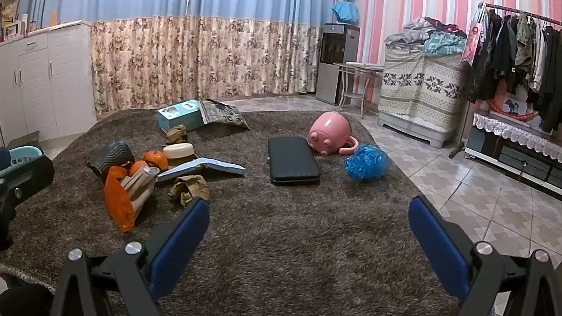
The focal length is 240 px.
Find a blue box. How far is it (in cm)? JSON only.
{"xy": [185, 112], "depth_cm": 50.4}
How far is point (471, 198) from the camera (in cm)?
121.8
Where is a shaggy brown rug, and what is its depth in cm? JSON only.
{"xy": [294, 277], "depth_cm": 21.0}
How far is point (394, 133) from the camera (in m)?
2.233
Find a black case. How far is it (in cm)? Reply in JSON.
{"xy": [292, 163], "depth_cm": 40.8}
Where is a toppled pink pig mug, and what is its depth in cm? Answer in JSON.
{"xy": [329, 133], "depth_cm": 47.0}
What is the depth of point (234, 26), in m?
2.432
